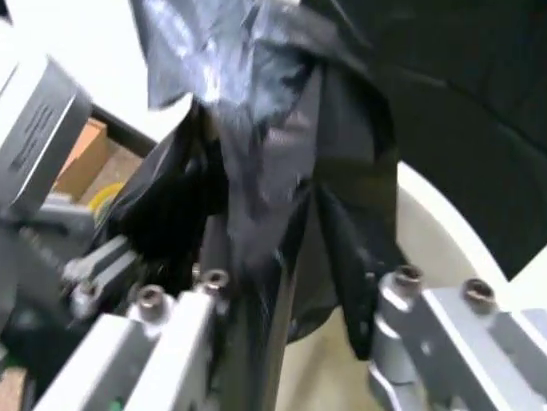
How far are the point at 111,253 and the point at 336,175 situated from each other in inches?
4.12

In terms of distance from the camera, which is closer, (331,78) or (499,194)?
(331,78)

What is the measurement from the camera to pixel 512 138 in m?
0.318

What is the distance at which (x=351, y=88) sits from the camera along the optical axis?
0.142 meters

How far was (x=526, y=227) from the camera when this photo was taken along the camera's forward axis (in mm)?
340

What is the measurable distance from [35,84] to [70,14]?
0.587 metres

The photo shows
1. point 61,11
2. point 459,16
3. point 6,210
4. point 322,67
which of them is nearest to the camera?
point 6,210

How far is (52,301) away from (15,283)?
1.4cm

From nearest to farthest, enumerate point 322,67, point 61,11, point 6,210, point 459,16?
point 6,210
point 322,67
point 459,16
point 61,11

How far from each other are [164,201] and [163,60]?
5.6cm

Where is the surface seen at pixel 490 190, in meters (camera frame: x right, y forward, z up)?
(0.224, 0.349, 0.012)

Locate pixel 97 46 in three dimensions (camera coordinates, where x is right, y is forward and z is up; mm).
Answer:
(-322, 569, 218)

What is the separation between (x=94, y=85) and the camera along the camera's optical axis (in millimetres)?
628

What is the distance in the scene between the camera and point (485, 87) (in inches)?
12.50

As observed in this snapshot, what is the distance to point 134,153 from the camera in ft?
2.198

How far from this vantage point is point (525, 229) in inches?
13.42

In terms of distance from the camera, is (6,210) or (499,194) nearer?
(6,210)

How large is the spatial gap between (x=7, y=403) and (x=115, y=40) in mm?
442

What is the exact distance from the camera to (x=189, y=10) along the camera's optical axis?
0.463ft

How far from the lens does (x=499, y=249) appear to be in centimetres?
36.5

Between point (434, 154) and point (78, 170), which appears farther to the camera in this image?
point (78, 170)

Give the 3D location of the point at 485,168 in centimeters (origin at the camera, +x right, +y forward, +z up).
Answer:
(21.6, 34.4, 2.8)

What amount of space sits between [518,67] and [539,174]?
3.06 inches
